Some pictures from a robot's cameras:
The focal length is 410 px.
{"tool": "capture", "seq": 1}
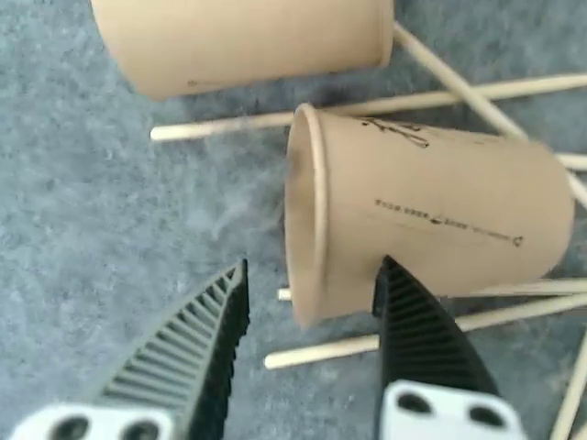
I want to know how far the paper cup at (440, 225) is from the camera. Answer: approx. 131 mm
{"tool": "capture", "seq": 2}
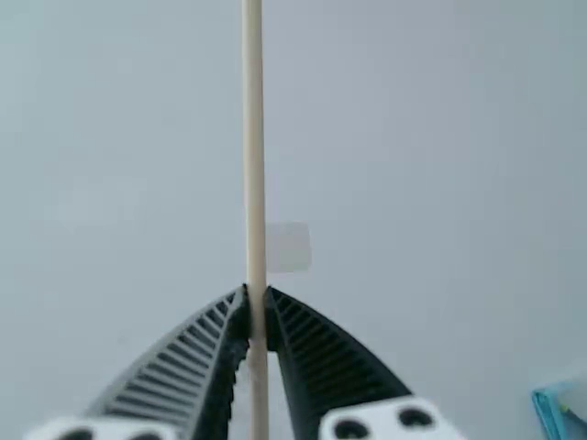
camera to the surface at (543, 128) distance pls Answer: approx. 575 mm
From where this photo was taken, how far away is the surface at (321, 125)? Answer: approx. 514 mm
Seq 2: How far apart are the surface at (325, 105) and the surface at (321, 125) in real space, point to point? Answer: approx. 25 mm
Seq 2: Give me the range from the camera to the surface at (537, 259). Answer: approx. 567 mm
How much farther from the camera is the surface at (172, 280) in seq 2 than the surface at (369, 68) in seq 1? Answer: 277 mm
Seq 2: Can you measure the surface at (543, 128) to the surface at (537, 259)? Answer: approx. 181 mm
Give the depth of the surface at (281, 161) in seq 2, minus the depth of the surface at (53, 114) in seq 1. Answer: 322 mm
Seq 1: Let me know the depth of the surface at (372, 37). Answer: approx. 136 mm
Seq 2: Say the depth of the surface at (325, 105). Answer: approx. 516 mm
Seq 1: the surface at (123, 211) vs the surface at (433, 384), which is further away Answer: the surface at (123, 211)
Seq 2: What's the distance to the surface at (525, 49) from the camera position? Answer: approx. 575 mm
